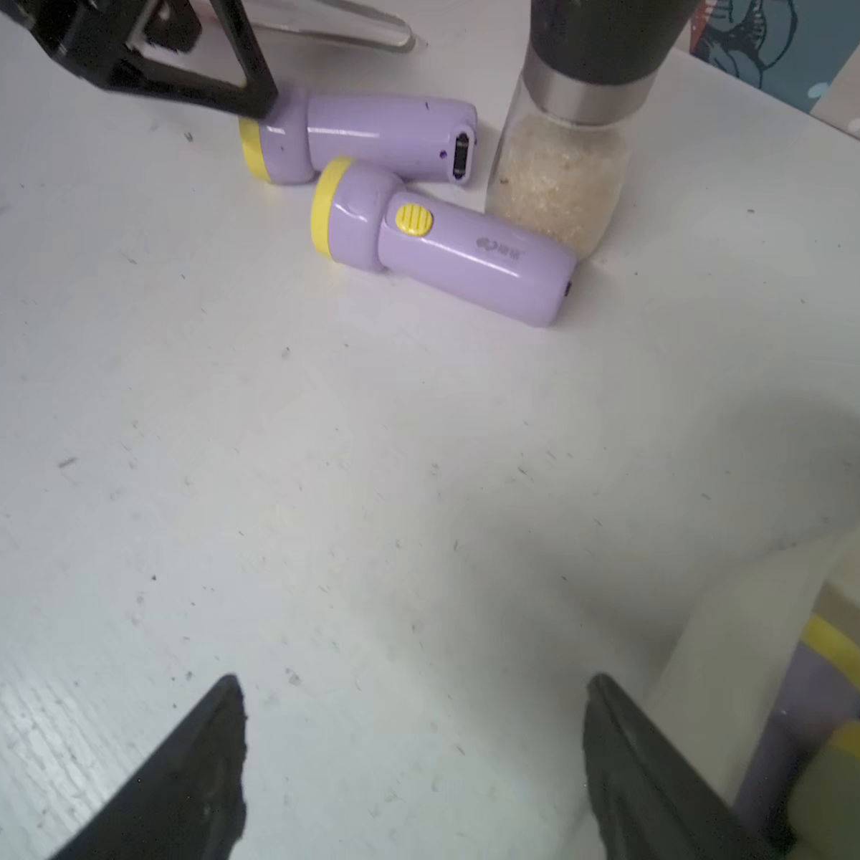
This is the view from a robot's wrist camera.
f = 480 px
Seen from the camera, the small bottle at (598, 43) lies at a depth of 16 centimetres.
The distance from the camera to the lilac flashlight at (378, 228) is 22 centimetres.
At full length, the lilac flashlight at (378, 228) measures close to 12 centimetres.
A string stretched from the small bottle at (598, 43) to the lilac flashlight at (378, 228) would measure 10 centimetres.
